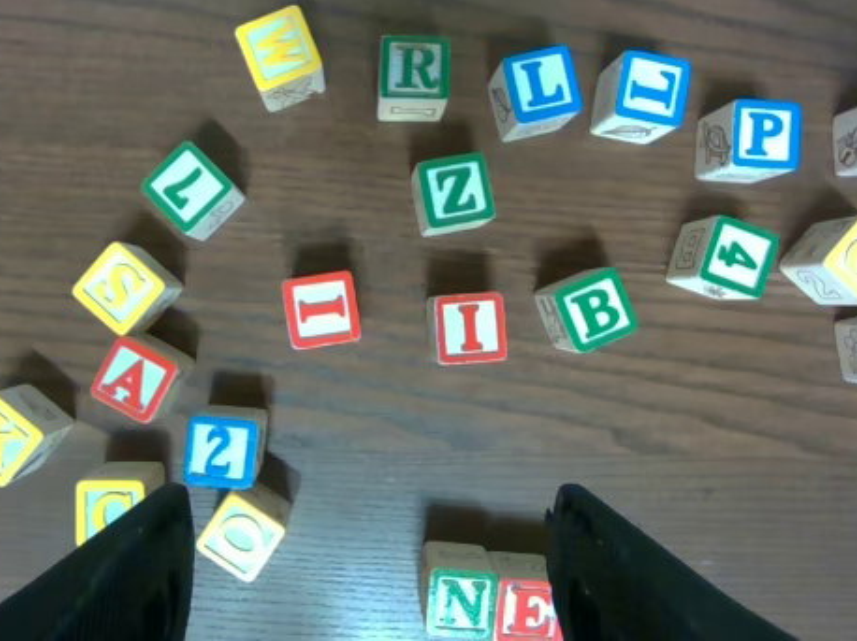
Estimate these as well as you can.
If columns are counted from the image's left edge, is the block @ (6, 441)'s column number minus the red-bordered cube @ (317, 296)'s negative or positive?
negative
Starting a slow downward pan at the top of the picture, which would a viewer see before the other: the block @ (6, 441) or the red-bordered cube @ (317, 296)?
the red-bordered cube
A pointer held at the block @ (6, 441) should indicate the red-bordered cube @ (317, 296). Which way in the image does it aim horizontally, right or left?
right
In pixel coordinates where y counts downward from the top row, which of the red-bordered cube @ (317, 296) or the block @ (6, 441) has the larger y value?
the block
